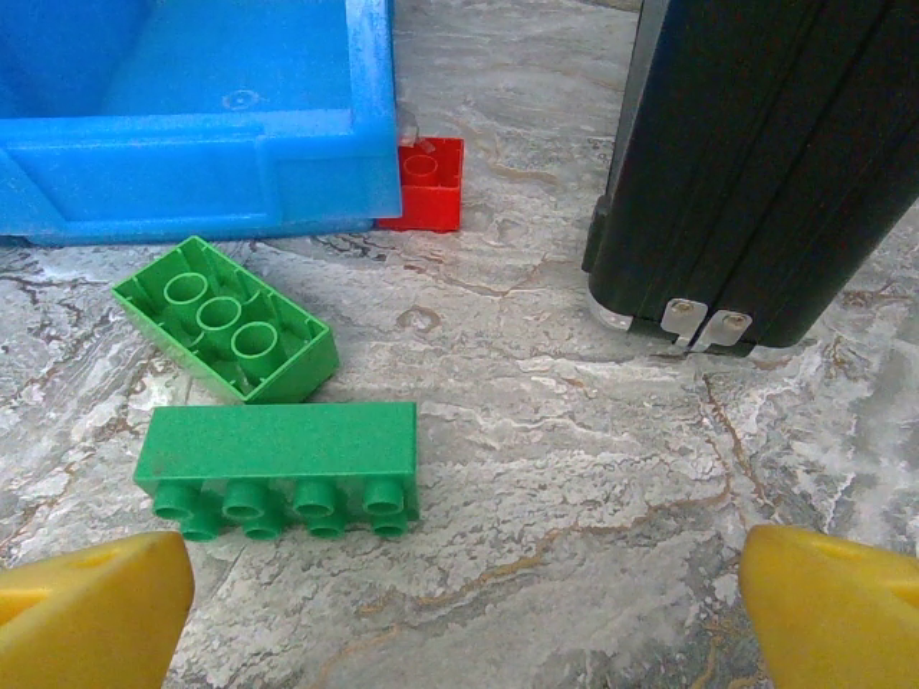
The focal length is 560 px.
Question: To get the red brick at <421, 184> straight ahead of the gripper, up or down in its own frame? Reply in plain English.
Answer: For pointing at the red brick at <421, 184>, the required vertical shift in the tool frame is up.

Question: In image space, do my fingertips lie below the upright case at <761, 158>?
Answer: Yes.

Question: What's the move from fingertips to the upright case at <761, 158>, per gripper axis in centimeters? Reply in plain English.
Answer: Should be 6.3 centimeters right, 5.7 centimeters up and 5.4 centimeters forward.

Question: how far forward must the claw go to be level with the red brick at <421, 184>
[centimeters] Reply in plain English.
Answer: Approximately 14.2 centimeters.

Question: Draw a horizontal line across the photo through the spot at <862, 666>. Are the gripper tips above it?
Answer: Yes.

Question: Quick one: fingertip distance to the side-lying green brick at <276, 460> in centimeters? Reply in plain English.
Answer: Estimated at 5.5 centimeters.

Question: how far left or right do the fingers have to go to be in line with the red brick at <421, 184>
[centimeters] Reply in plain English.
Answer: 1.5 centimeters left, approximately.

